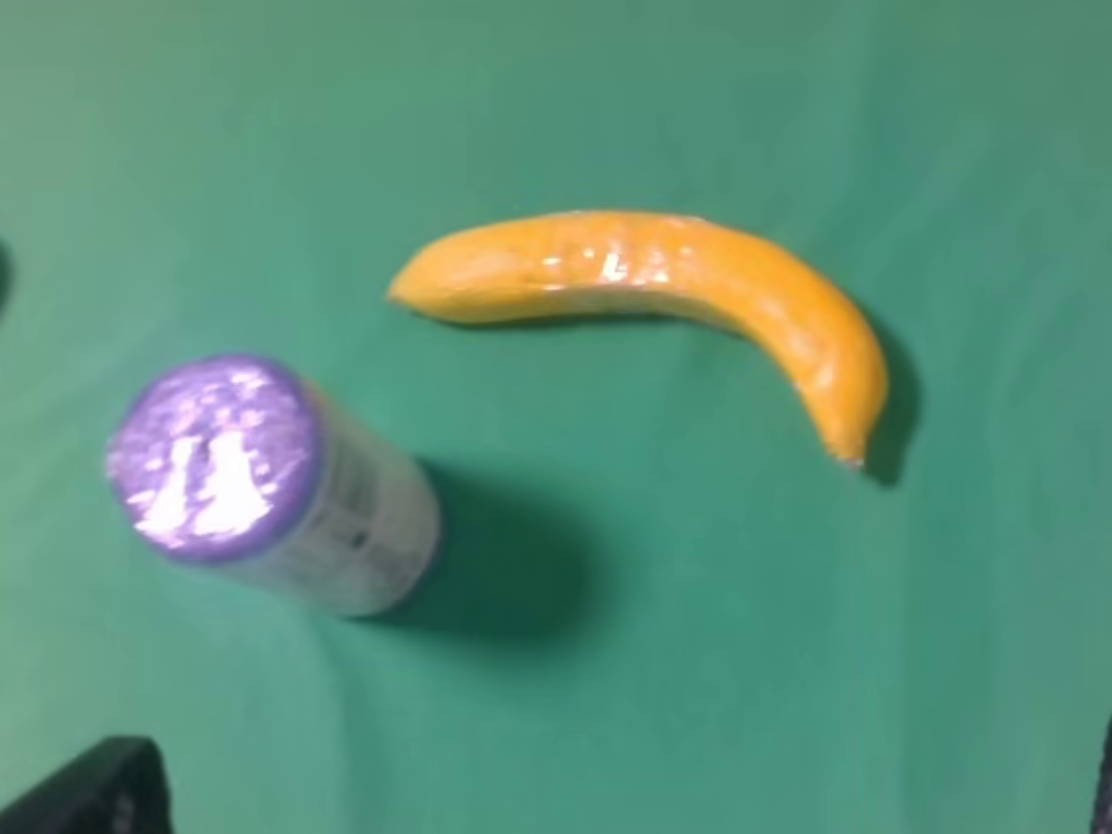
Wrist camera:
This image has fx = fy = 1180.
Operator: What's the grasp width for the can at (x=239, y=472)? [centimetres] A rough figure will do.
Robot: roughly 6 centimeters
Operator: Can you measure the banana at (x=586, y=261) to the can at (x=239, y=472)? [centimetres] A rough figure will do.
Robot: roughly 15 centimeters
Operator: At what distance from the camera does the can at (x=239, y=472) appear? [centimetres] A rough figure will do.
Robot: roughly 33 centimeters
